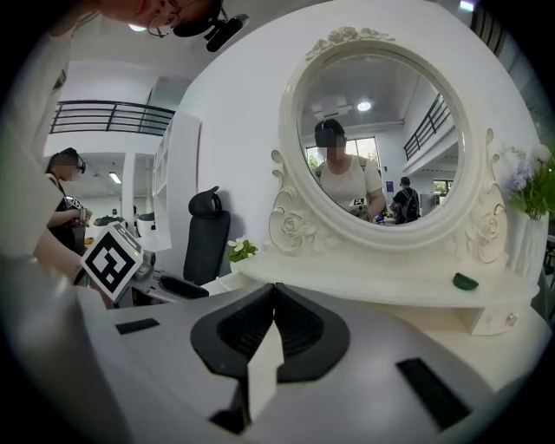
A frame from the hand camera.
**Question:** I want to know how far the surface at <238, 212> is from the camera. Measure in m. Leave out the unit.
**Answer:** 0.649

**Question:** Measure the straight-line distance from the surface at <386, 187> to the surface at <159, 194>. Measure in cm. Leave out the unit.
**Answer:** 183.8

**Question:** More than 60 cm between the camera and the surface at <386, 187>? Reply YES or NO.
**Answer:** NO

